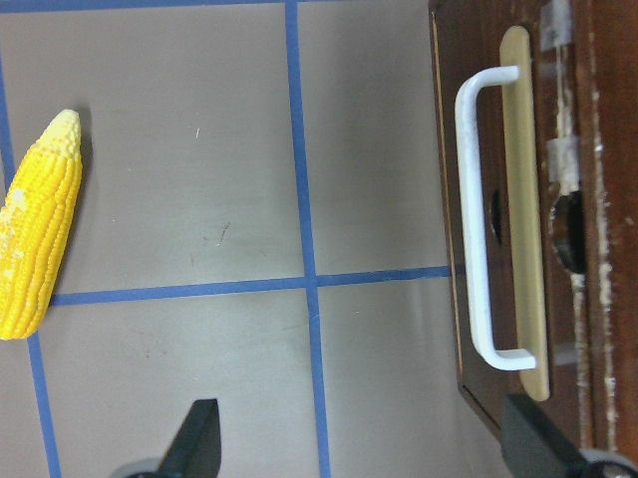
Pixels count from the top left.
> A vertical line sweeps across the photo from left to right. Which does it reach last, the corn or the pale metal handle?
the pale metal handle
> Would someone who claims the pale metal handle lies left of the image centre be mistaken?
yes
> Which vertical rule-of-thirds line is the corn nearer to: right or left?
left
